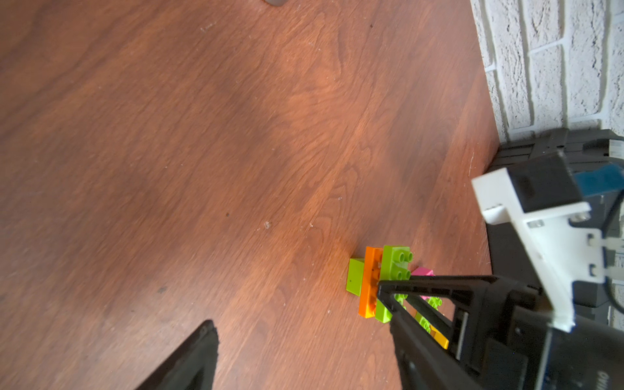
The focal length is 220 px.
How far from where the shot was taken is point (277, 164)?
0.179 m

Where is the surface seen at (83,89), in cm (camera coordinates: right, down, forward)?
(-11.4, -5.4, 11.1)

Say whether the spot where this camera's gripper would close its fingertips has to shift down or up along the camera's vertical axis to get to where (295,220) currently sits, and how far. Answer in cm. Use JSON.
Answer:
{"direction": "up", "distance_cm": 3.5}

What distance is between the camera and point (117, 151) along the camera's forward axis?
12.0 centimetres

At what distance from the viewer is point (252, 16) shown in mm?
162

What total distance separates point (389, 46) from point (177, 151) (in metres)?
0.263

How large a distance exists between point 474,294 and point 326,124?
169 millimetres

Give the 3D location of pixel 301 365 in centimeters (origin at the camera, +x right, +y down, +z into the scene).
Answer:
(-0.5, 14.2, 20.3)

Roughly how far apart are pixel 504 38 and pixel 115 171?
654mm

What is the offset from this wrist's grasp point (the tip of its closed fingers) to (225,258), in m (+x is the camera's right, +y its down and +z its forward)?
(-0.059, -0.012, 0.062)

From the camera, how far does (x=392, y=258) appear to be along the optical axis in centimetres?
20.7

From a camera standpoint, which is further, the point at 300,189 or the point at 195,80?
the point at 300,189

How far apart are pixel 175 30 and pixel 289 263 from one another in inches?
6.77

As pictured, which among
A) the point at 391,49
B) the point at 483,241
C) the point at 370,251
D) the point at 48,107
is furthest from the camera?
the point at 483,241

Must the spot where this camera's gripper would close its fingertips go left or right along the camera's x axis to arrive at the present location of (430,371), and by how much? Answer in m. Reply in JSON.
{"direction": "right", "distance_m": 0.038}

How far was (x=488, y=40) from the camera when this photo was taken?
43.5 cm

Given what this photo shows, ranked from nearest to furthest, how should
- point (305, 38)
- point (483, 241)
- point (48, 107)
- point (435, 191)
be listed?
point (48, 107) → point (305, 38) → point (435, 191) → point (483, 241)

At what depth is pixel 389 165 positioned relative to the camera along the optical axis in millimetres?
271

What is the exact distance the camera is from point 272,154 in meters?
0.177

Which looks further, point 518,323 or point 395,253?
point 395,253

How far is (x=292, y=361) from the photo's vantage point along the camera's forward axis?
19.6 cm

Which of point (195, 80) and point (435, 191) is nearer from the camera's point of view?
point (195, 80)

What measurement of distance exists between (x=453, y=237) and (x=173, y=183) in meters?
0.438

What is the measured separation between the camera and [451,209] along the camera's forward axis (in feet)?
1.260

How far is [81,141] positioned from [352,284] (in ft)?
0.752

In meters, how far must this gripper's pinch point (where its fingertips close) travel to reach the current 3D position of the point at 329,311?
0.138

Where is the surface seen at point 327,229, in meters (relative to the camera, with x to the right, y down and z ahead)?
(0.020, 0.026, 0.214)
